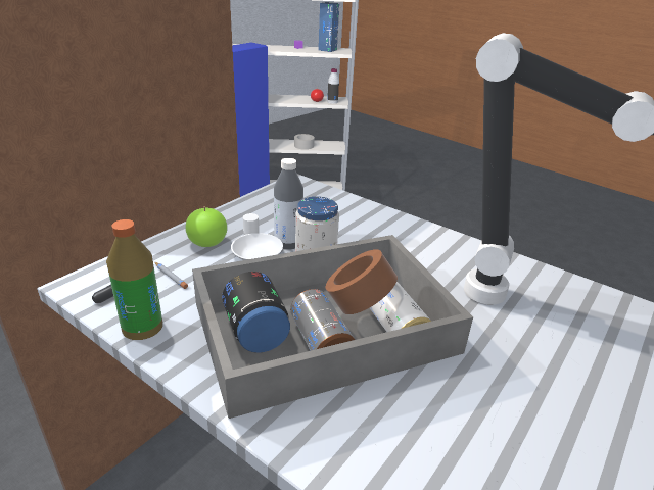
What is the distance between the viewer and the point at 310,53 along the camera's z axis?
7.693 feet

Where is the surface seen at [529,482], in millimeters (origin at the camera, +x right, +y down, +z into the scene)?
(249, 291, 615)

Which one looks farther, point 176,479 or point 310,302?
point 176,479

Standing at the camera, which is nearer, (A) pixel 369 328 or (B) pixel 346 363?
(B) pixel 346 363

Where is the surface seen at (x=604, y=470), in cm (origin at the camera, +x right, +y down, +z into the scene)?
(35.1, 28.5, 63.4)

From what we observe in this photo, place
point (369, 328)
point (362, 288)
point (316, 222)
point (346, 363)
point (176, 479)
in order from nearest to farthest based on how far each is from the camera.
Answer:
point (346, 363) → point (362, 288) → point (369, 328) → point (316, 222) → point (176, 479)

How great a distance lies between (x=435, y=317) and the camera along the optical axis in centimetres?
84.3

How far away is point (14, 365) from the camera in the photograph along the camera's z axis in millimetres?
1904

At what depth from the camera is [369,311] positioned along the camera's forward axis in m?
0.878

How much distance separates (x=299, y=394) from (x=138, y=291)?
0.937 ft

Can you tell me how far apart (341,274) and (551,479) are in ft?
1.364

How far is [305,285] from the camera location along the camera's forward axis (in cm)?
93.3

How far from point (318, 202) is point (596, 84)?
497 mm

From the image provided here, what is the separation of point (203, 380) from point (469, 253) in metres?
0.613

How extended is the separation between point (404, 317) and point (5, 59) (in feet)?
2.860

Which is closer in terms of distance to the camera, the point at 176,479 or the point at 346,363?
the point at 346,363

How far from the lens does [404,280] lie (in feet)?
3.040

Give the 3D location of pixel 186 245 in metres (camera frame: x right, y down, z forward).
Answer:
(-0.292, 0.001, 1.042)

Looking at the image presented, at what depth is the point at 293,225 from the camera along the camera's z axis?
101.9 cm

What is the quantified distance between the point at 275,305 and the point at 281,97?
1.986 metres

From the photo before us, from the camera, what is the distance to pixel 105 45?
3.549ft

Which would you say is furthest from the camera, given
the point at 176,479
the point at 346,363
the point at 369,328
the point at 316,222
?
the point at 176,479

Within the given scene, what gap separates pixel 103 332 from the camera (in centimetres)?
80.8
